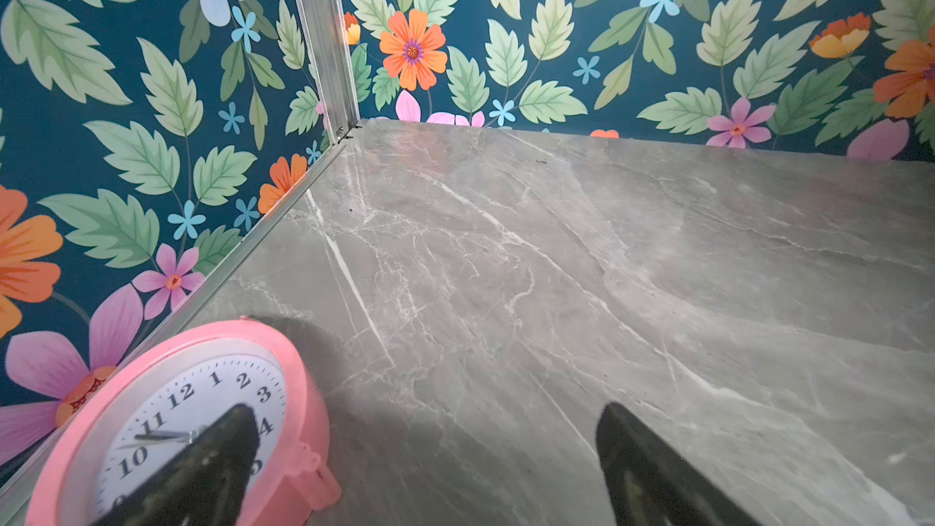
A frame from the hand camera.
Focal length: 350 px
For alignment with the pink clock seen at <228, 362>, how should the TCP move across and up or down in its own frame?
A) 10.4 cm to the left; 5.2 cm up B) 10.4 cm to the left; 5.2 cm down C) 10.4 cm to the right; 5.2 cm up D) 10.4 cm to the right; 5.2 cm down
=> B)
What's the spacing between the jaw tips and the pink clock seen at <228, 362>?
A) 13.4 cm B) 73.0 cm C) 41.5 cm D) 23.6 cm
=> A)
